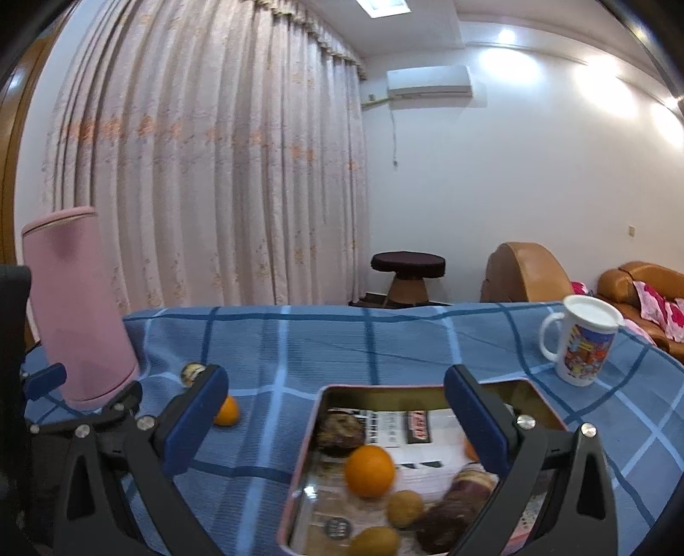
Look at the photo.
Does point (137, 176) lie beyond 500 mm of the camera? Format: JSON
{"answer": true}

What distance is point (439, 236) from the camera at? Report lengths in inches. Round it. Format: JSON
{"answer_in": 90}

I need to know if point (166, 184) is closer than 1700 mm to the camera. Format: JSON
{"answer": true}

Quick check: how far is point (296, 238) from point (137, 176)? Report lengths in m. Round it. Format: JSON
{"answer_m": 1.08}

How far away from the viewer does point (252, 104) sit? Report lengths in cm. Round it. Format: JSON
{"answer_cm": 108}

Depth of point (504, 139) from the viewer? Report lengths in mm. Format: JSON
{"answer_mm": 1672}

